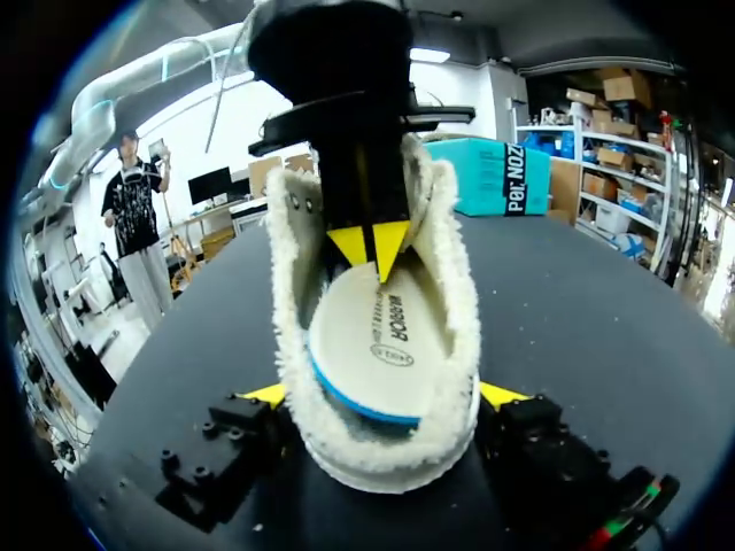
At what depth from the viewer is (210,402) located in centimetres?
11.0

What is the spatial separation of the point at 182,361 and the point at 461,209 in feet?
1.572

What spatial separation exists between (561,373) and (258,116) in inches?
144.37

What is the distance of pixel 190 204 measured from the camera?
2.337m

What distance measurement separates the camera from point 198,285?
263 millimetres

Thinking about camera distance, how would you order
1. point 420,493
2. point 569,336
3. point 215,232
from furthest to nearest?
1. point 215,232
2. point 569,336
3. point 420,493

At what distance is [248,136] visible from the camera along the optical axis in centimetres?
234.0

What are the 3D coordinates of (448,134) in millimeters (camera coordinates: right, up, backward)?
(510, 1240, -1533)

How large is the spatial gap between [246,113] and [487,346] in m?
3.716

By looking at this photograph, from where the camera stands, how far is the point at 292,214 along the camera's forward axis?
113 millimetres

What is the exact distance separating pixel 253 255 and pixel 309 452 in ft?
1.069

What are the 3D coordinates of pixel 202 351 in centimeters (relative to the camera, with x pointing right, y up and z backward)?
(-14.5, -4.7, -15.0)

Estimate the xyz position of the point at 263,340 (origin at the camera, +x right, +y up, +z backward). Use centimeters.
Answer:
(-8.8, -3.4, -16.0)

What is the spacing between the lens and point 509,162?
356 millimetres

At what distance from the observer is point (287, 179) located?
114 mm

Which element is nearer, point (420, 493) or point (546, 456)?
point (546, 456)

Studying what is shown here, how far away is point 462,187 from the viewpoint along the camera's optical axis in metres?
0.407

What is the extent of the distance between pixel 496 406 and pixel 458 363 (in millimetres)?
28

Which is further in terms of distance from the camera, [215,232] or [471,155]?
[215,232]

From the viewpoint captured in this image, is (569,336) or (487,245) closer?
(569,336)

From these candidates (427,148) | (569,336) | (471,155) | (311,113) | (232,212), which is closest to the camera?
(311,113)

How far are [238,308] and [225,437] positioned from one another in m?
0.174

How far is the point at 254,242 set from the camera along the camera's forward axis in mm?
396
